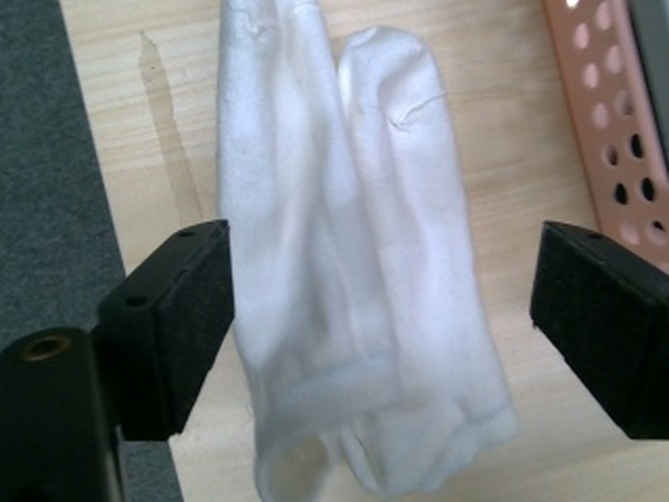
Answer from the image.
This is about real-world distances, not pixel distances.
[request] How far is point (251,314) to point (406,381)?
[reply] ~68 millimeters.
[request] Where in the image can you see any white socks?
[reply] (352,260)
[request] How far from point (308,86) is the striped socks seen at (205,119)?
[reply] I don't see the striped socks anywhere in the frame.
